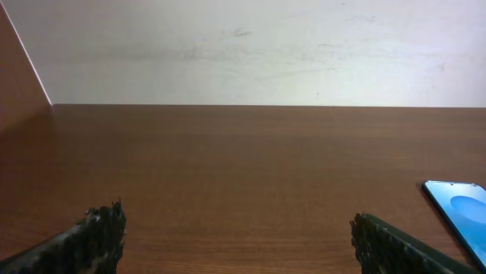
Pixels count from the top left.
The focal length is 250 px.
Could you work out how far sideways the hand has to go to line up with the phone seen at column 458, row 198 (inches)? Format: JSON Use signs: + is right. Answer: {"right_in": 11.3}
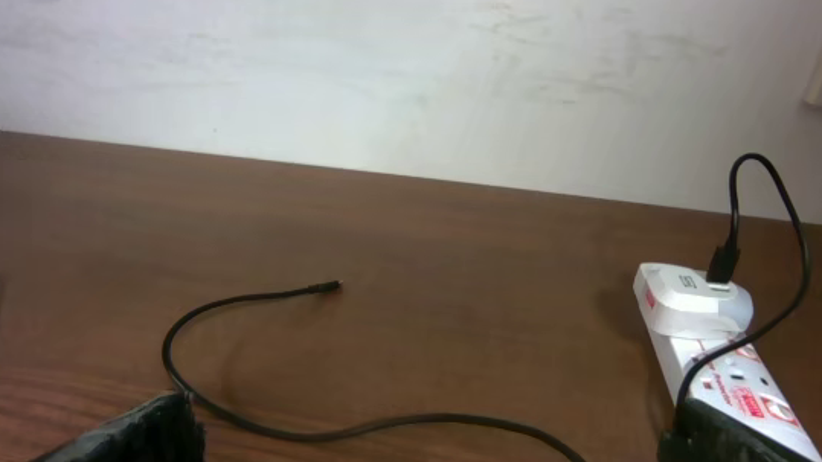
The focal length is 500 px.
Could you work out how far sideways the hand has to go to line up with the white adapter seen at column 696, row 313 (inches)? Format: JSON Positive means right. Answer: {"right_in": 6.9}
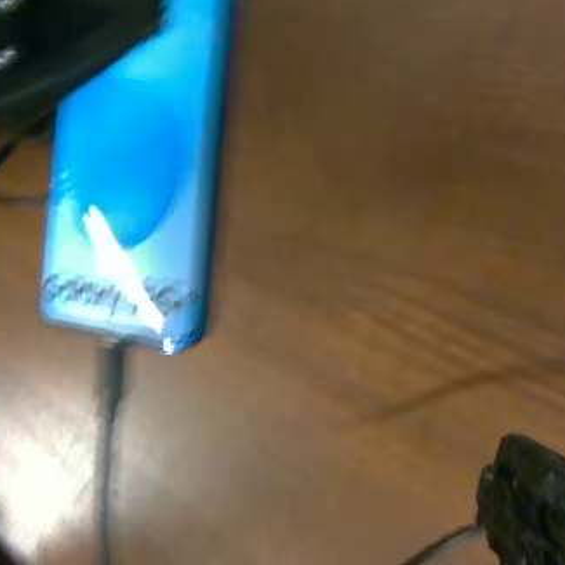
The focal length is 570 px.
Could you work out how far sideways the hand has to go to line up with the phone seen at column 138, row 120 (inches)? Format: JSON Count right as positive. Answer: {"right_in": -1.1}
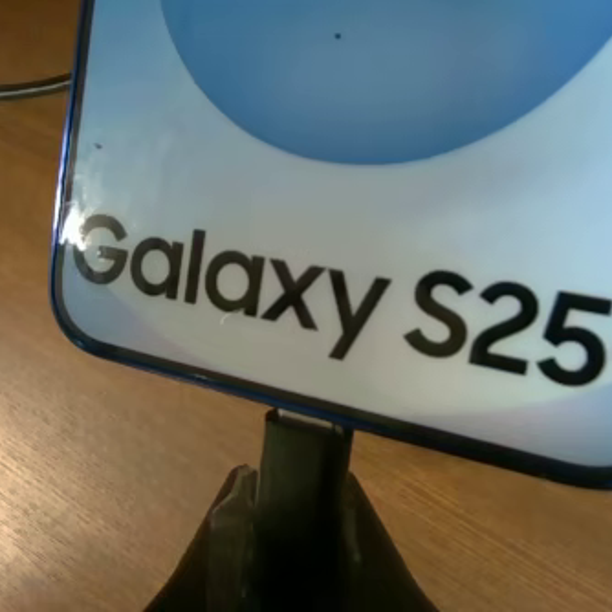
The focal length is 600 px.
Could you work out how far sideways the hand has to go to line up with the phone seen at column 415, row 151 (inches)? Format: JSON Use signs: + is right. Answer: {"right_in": 0.5}
